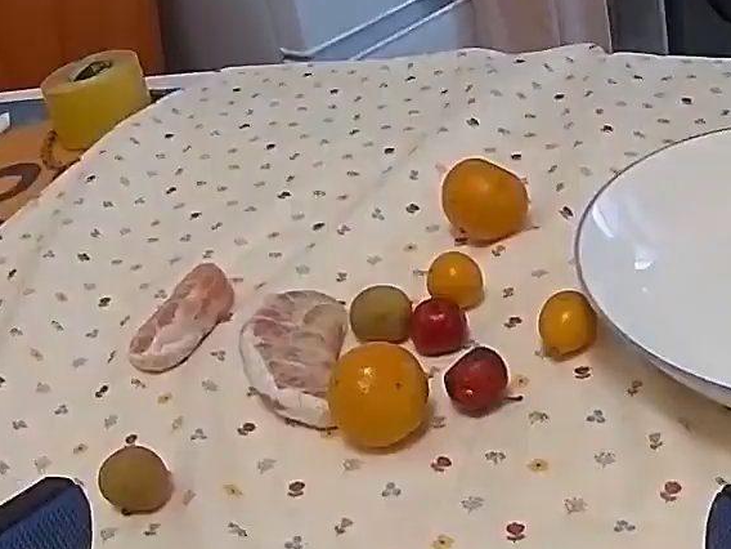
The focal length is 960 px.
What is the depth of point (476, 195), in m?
0.473
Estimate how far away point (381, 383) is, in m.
0.366
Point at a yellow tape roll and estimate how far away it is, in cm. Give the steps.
Pixel: (98, 90)
Edge pixels: (50, 118), (144, 78)
Apparent size = √((144 − 50)² + (118 − 78)²) = 102 px
True size ≈ 7.9 cm
Depth = focal length × true size / apparent size = 960 × 7.9 / 102 = 74.4 cm
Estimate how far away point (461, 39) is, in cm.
143.0
